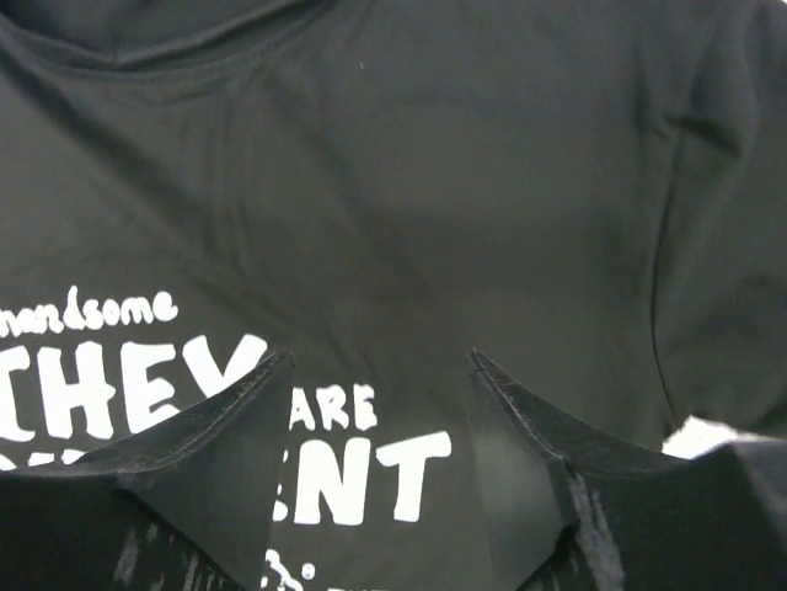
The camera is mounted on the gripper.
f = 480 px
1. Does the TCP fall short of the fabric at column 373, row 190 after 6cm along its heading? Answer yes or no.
Yes
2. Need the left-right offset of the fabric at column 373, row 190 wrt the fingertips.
Left 0.3cm
